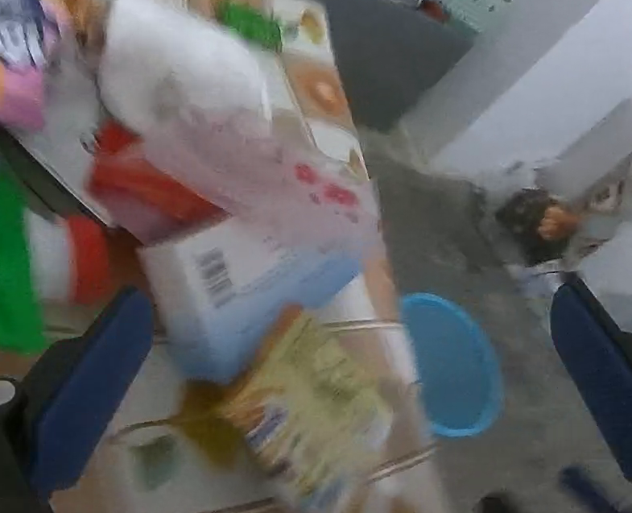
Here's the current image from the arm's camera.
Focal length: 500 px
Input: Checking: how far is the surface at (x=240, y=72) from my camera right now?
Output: Estimated at 299 mm.
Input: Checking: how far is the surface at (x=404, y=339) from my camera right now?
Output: Estimated at 363 mm.
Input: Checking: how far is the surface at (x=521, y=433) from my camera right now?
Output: Estimated at 1113 mm.
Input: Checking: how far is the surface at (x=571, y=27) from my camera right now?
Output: Estimated at 1102 mm.
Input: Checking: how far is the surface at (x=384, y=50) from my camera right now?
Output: Estimated at 1144 mm.
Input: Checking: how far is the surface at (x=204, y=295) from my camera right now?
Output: Estimated at 222 mm.
